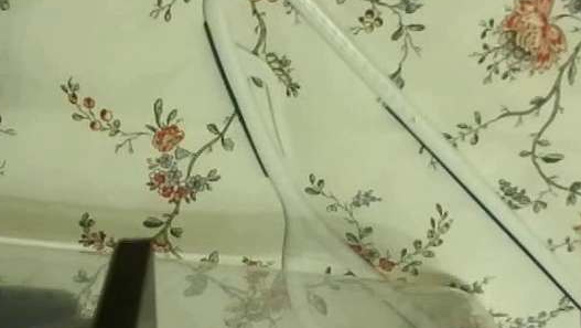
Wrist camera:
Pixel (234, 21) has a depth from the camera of 355 mm.
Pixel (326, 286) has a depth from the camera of 439 mm.
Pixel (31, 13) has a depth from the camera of 343 mm.
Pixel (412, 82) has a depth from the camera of 380 mm.
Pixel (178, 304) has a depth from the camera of 431 mm.
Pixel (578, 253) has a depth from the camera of 443 mm.
